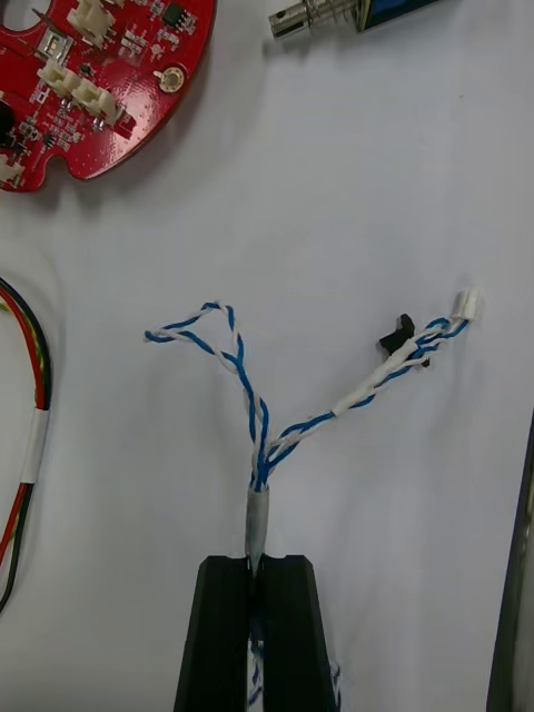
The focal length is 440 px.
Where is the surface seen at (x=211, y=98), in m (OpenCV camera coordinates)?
(-0.013, -0.071, 0.120)

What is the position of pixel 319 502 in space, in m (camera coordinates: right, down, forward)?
(0.019, 0.044, 0.130)

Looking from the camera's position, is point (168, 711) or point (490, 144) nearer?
point (490, 144)

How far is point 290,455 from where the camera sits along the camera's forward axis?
5.11 inches

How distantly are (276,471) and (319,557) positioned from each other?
0.030 meters

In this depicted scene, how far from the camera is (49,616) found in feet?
0.468

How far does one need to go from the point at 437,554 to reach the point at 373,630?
0.031 m

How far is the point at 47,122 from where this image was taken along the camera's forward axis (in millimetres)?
112

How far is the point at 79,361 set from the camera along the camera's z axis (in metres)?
0.132

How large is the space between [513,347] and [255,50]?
0.108m

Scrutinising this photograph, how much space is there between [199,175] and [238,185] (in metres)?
0.011

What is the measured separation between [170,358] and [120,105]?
0.067m

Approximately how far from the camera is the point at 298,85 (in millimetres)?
118

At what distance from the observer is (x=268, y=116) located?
12.0cm

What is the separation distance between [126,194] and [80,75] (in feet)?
0.099

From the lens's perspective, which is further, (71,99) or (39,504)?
(39,504)

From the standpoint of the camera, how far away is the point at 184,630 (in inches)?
5.48

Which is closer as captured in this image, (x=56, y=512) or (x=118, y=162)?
(x=118, y=162)

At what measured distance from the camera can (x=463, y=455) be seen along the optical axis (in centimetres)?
12.5

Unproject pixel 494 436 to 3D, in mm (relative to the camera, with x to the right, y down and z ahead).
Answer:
(67, 23, 124)

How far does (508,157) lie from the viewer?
116 mm
